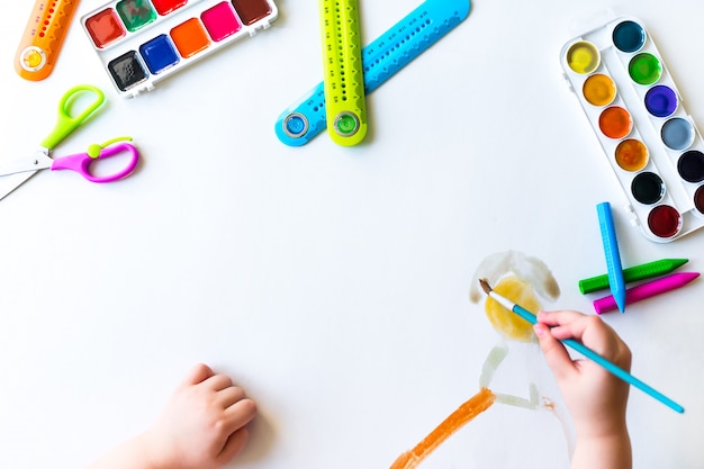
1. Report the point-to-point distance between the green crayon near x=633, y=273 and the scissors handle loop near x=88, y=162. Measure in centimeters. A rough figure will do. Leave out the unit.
44
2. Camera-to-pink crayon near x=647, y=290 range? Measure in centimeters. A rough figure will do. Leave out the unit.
87
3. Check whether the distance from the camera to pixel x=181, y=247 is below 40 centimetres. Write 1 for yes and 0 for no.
0
